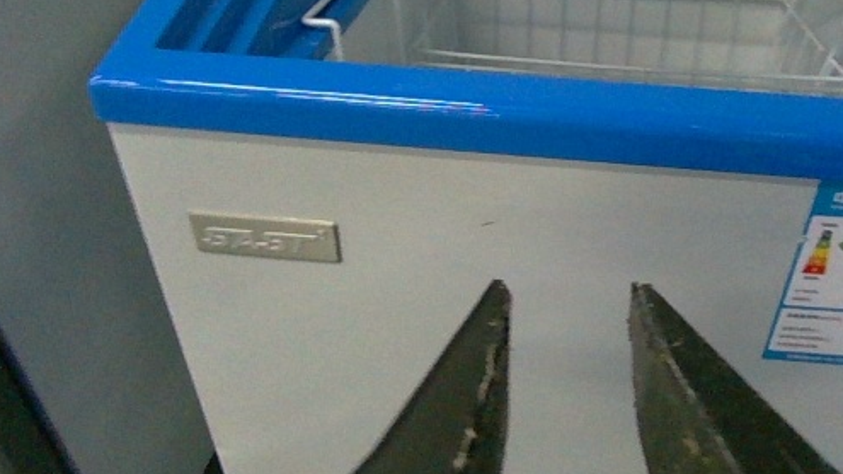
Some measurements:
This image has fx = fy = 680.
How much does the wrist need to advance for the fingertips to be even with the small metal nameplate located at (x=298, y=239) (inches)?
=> 7 inches
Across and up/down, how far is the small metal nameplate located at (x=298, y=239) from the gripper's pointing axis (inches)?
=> Left: 4 inches, down: 4 inches
